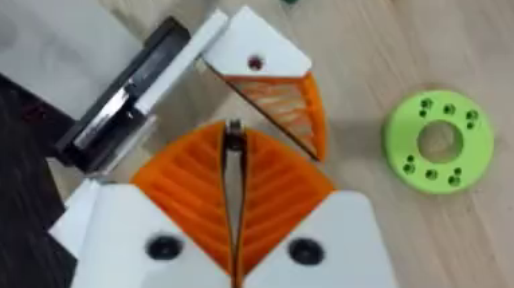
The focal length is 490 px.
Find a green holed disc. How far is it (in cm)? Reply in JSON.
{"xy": [436, 178], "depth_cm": 41.9}
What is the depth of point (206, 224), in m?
0.14
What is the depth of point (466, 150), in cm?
41.6
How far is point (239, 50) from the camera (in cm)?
28.2
